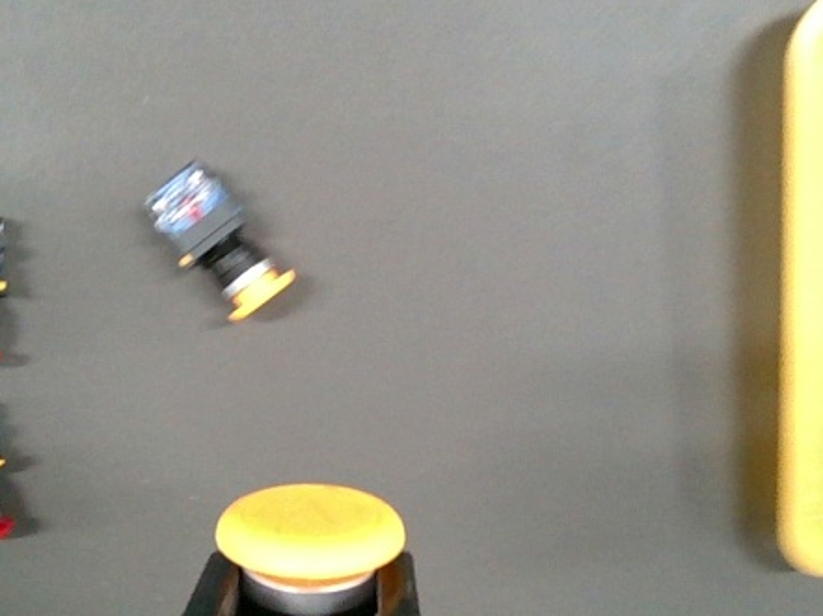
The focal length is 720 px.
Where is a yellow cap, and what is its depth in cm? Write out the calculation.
Pixel: (310, 529)
Edge pixels: (215, 536), (404, 536)
Size in the image = 404 - 215 = 189 px
Real size: about 3.9 cm
Depth = focal length * real size / size in the image = 720 * 3.9 / 189 = 14.9 cm
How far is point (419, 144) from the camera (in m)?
0.385
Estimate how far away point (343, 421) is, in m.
0.411
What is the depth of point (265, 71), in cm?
37.2
